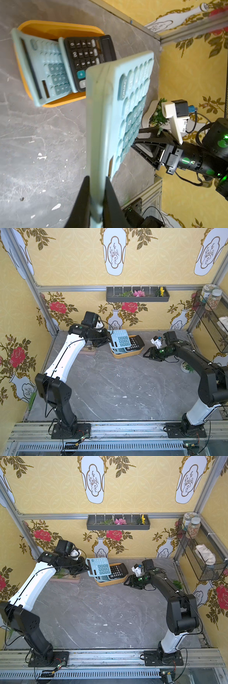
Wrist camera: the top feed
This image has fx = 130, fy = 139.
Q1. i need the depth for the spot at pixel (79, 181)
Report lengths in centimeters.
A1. The camera sees the spot at pixel (79, 181) at a depth of 41.1 cm.

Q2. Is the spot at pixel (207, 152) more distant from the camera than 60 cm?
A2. No.

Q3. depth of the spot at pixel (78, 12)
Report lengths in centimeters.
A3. Relative to the camera, the spot at pixel (78, 12) sits at a depth of 36.3 cm.

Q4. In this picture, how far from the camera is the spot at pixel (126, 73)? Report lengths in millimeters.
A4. The spot at pixel (126, 73) lies at roughly 85 mm from the camera.

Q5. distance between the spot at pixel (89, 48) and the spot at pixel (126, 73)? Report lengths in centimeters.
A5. Going straight from the spot at pixel (89, 48) to the spot at pixel (126, 73) covers 27.4 cm.

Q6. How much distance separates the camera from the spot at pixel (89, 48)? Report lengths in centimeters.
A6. Measured from the camera, the spot at pixel (89, 48) is 31.6 cm away.

